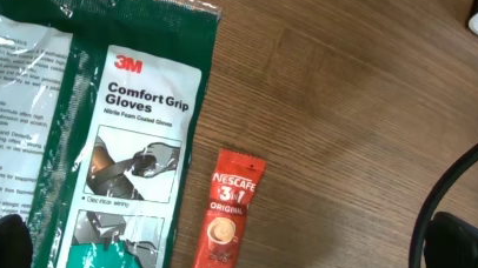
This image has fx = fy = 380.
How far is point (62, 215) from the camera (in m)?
0.205
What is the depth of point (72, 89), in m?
0.211
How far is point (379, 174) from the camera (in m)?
0.297
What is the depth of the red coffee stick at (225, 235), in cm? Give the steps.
Actual span ~ 2.6 cm
Edge pixels: (202, 229), (240, 240)
Span in pixels = sqrt((240 - 202)**2 + (240 - 229)**2) = 40 px
Depth = focal length * actual span / span in pixels = 380 * 2.6 / 40 = 24.7 cm
